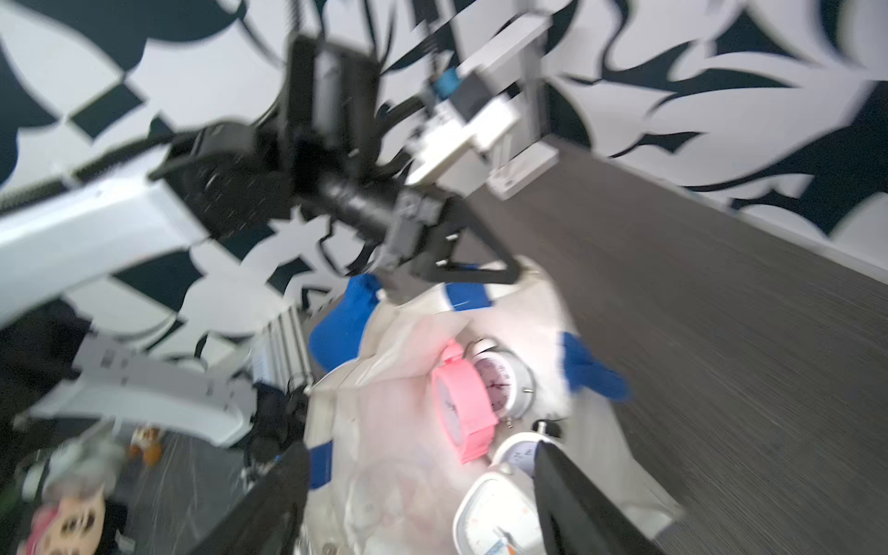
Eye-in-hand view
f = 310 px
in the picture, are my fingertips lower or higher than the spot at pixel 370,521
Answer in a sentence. The fingertips are higher in the picture.
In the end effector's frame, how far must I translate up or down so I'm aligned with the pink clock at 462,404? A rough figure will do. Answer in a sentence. The up/down offset of the pink clock at 462,404 from the tool axis, in the gripper's frame, is 8 inches down.
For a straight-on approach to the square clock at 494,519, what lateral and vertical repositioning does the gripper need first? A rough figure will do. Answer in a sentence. Move the gripper 2 inches to the right and 8 inches down.
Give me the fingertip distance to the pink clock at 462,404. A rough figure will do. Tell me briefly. Roughly 11 inches.
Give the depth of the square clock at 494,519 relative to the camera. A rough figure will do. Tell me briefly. Around 10 inches.
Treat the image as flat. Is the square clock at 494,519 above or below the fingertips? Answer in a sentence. The square clock at 494,519 appears below the fingertips in the image.
